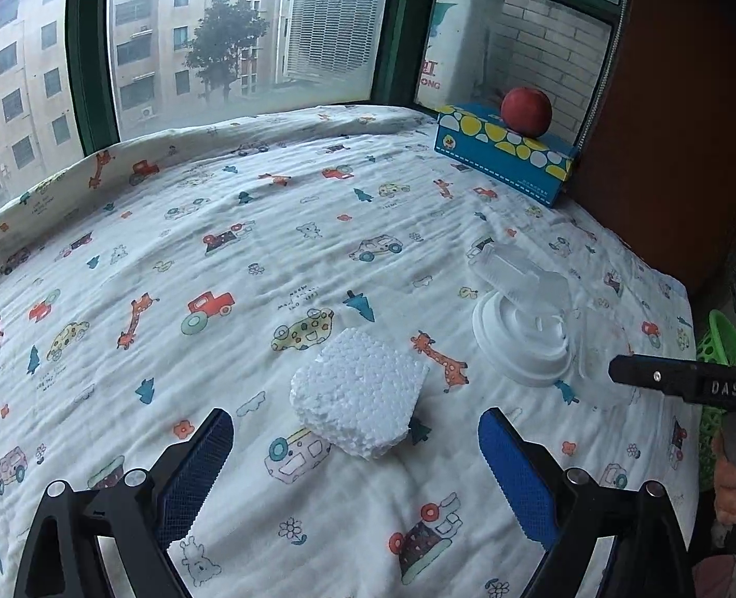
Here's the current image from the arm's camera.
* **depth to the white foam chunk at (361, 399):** 0.16 metres
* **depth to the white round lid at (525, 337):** 0.22 metres
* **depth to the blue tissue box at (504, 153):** 0.42 metres
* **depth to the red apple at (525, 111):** 0.37 metres
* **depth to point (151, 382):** 0.17 metres
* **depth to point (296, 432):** 0.16 metres
